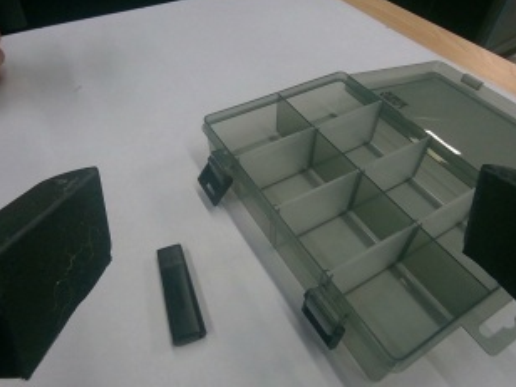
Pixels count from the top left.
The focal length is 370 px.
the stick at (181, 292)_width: 17 mm
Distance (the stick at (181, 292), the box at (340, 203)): 116 mm
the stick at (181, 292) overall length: 59 mm
